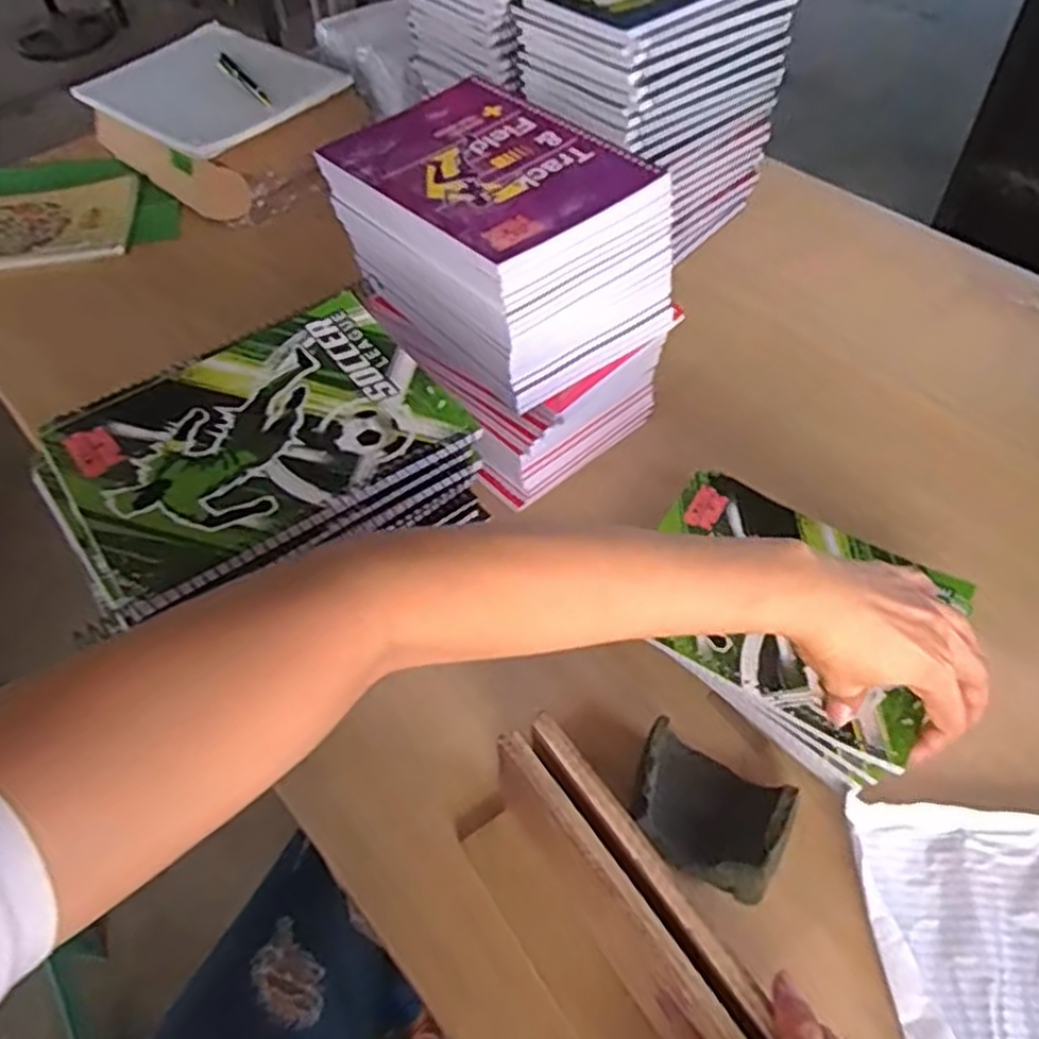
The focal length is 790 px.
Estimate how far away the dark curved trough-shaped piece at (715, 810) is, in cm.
46.9
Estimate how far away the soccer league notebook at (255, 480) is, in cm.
45.3
